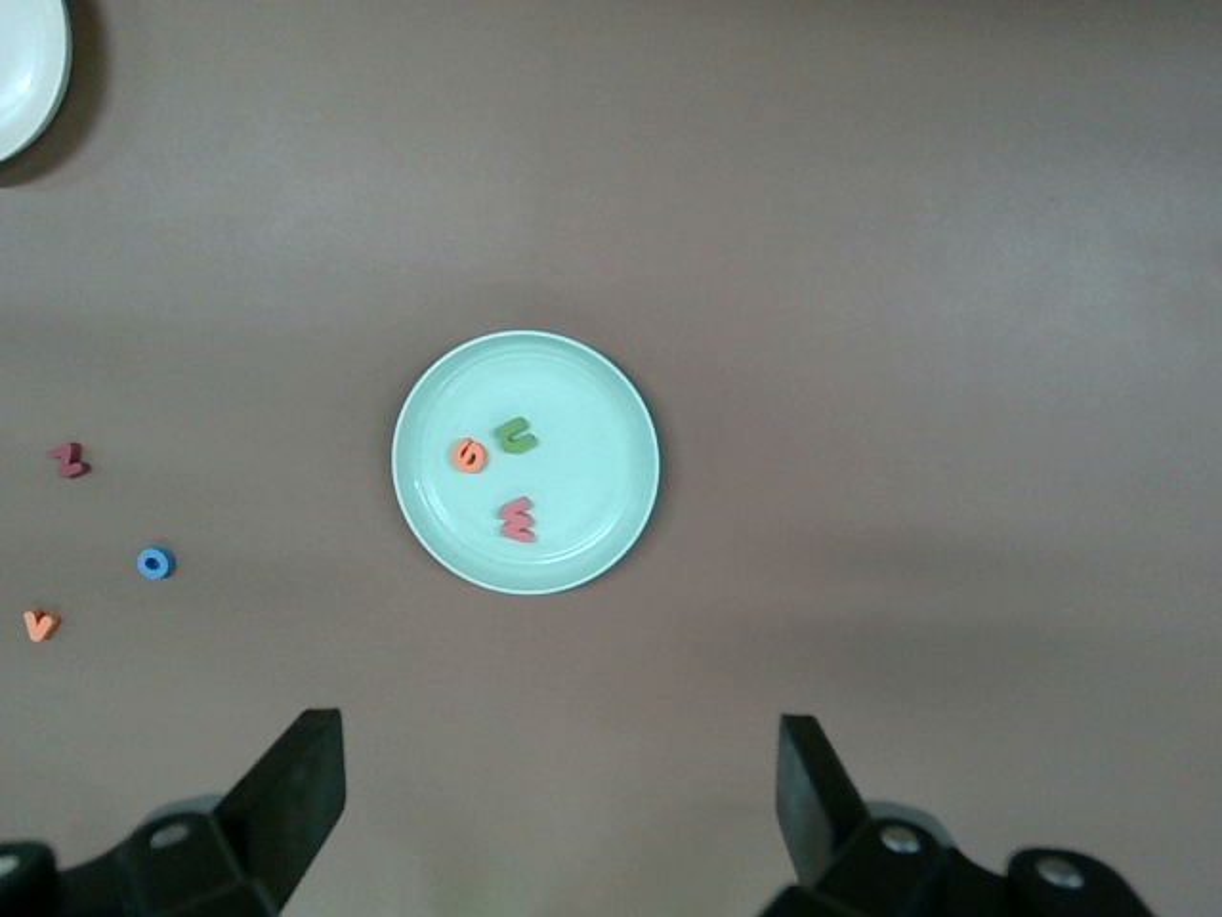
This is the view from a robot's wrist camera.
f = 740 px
The width across the blue plate works out to twenty centimetres.
The camera is separated from the blue plate by fifty-seven centimetres.
